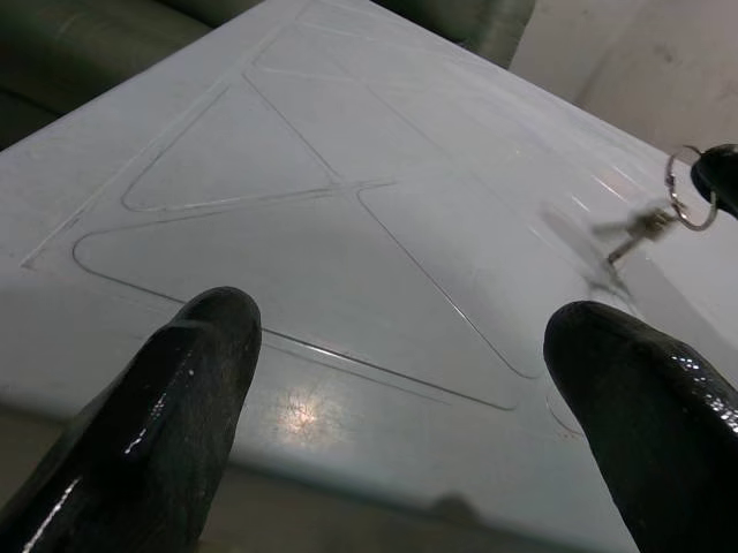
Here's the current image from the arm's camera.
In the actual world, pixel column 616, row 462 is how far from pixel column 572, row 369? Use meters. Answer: Around 0.020 meters, point to point.
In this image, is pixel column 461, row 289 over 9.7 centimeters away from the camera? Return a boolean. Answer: True
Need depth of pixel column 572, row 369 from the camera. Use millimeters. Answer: Looks like 93 millimeters.
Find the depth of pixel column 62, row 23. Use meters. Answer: 0.848 meters, roughly.
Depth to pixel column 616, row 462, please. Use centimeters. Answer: Somewhere near 7.8 centimeters.
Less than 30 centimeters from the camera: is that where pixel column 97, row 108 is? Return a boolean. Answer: True
